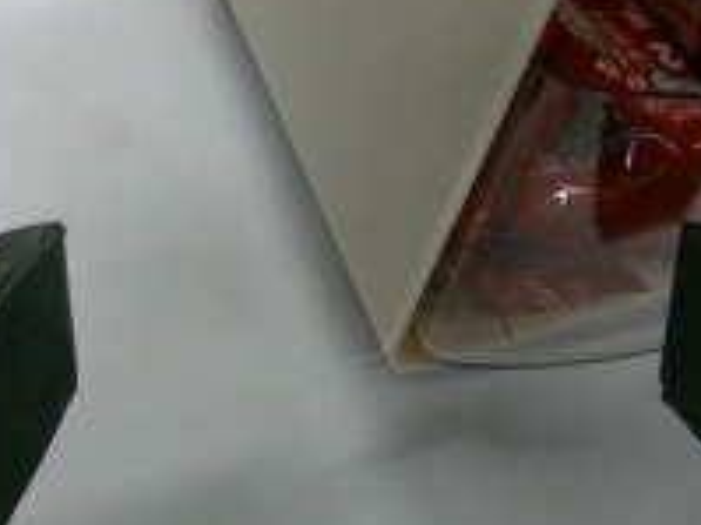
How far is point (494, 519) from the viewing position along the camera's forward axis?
137 millimetres

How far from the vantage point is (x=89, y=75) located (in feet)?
0.610

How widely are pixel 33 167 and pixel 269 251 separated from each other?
0.186 feet

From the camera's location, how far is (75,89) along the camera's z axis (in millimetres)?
182

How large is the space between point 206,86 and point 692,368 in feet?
0.450

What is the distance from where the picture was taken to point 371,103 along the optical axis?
114 mm

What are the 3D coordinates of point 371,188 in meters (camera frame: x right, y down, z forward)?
(0.003, -0.012, 0.120)

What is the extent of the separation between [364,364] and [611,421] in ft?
0.160

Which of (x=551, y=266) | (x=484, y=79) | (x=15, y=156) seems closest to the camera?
(x=484, y=79)

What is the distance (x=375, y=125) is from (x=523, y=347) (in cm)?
4.6

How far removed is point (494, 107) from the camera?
0.085m

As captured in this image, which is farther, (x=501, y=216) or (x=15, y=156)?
(x=15, y=156)

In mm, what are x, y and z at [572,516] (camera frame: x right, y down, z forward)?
(39, 44, 140)

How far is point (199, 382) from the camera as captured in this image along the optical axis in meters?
0.142

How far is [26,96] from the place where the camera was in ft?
0.584

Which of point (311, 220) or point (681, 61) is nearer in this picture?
point (681, 61)

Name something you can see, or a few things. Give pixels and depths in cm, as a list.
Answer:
- cream bread-bin-style snack box (389, 47): 10.6 cm

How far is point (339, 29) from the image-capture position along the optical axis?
121 mm
